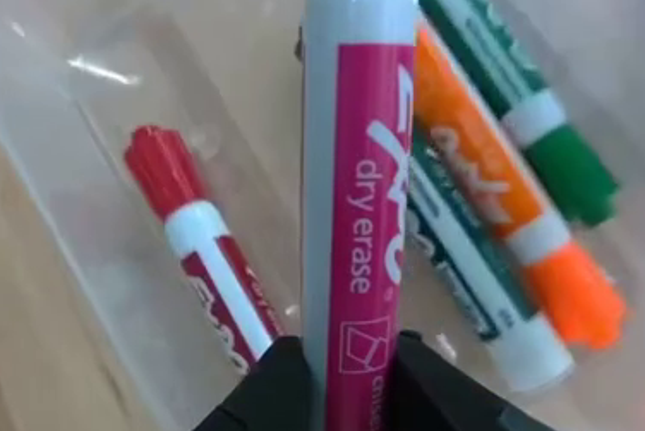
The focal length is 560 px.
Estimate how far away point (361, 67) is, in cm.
7.4
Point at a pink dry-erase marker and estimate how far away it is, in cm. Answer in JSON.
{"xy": [357, 222], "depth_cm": 8.0}
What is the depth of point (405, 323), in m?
0.17
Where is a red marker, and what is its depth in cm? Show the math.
Position in the image: (204, 256)
Endpoints: (177, 257), (229, 230)
Apparent size = √((229 - 177)² + (257 - 230)²) = 59 px
Real size ≈ 1.7 cm
Distance from the camera = focal length × real size / apparent size = 560 × 1.7 / 59 = 16.1 cm
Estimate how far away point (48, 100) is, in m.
0.19
